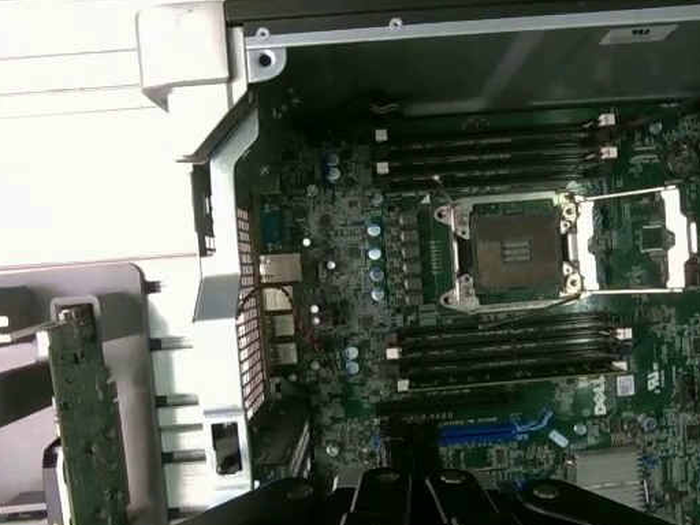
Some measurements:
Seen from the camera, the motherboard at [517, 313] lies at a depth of 0.346 metres.
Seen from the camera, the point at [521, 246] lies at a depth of 0.345 metres.
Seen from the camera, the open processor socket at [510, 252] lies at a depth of 0.345 metres.
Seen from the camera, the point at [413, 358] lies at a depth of 0.342 metres.
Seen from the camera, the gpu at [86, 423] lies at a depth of 0.316 metres.
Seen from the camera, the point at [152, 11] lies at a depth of 0.206 metres.
